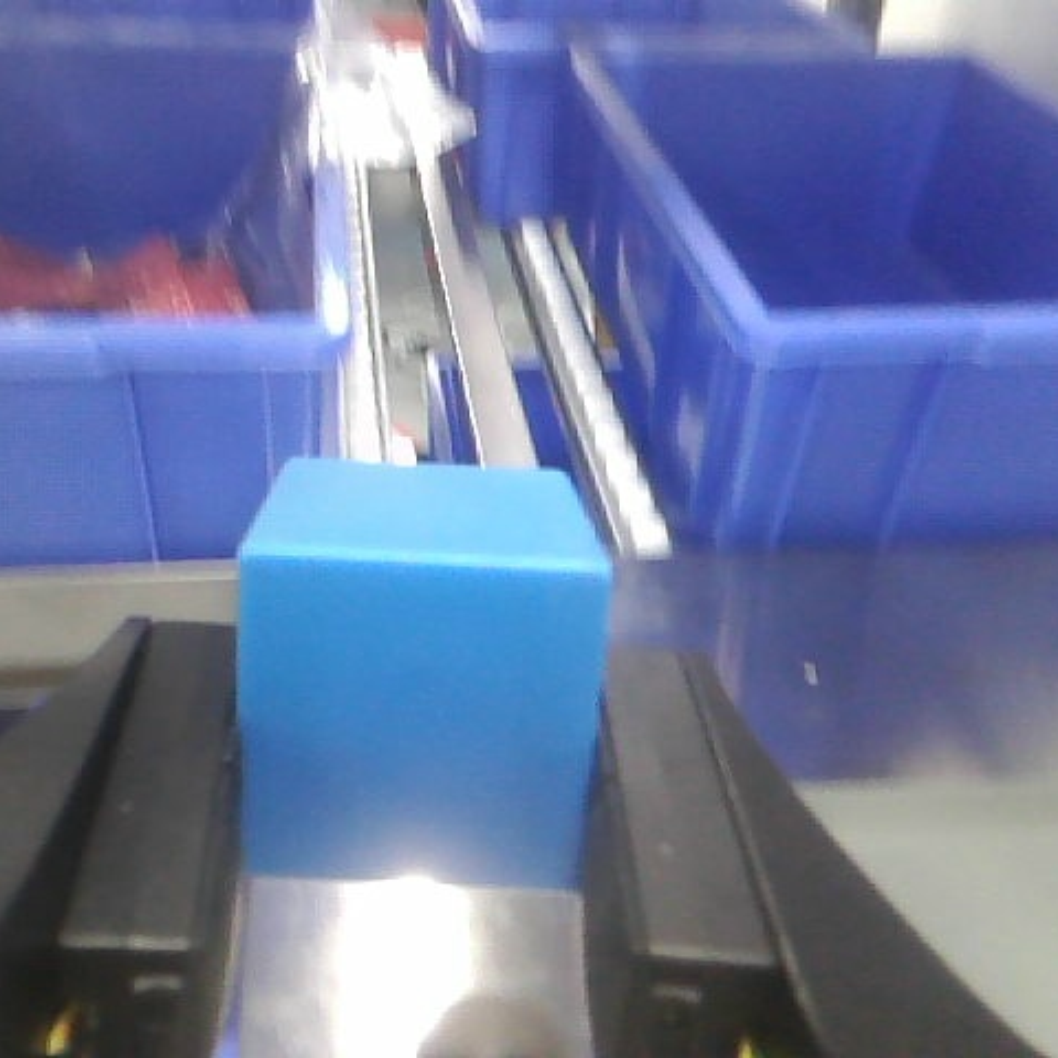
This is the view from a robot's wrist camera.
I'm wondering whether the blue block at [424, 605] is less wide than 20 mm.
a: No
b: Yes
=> a
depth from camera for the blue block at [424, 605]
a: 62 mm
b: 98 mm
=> b
